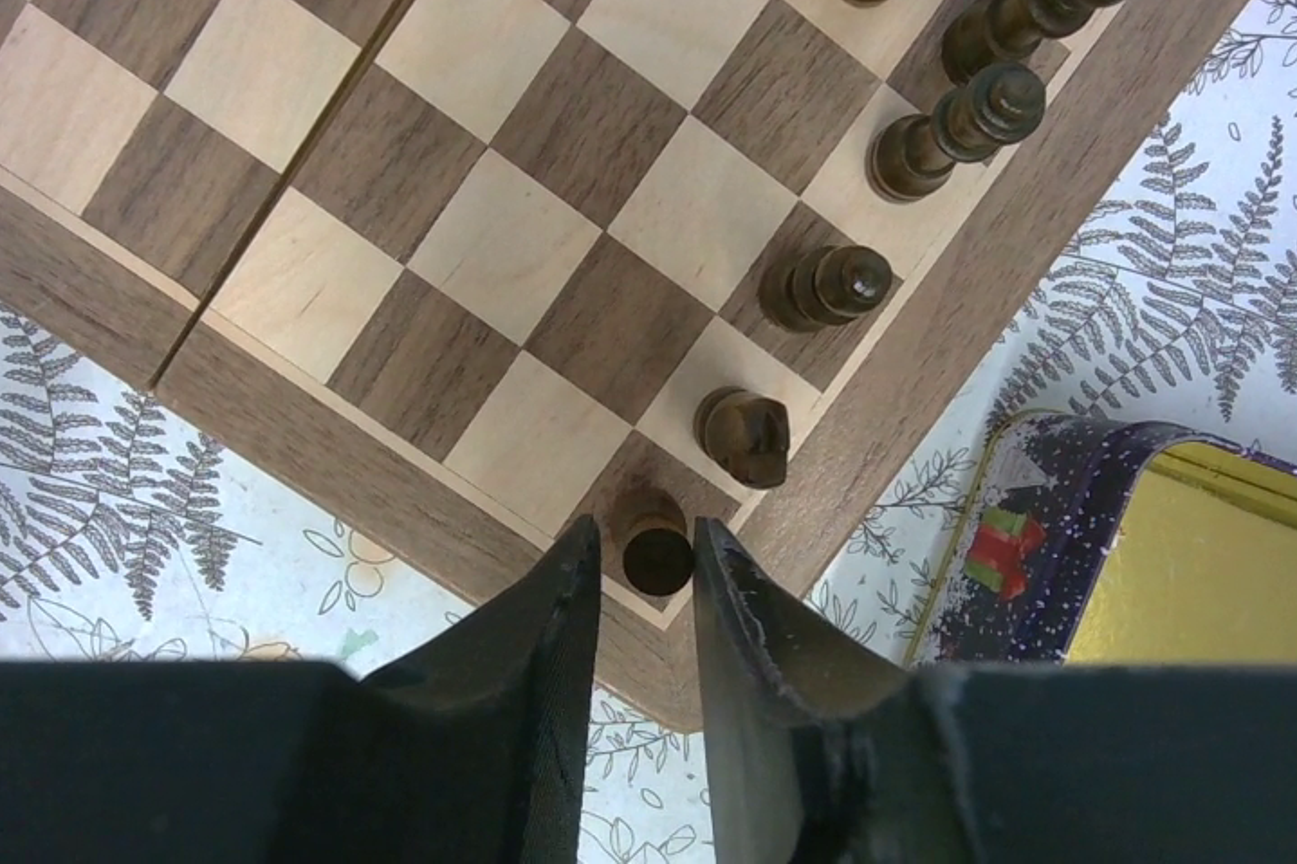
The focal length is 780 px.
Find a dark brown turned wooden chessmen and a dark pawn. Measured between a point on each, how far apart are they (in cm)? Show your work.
Dark brown turned wooden chessmen: pixel (987, 114), depth ≈ 12.5 cm
Dark pawn: pixel (834, 287), depth ≈ 13.5 cm
Gap across the image ≈ 3.5 cm
Depth gap = 13.5 − 12.5 = 1.0 cm
Distance = √(gap across the image² + depth gap²) = √(3.5² + 1.0²) = 3.6 cm
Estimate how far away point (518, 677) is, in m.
0.073
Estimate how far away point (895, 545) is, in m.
0.206
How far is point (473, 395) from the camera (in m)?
0.169
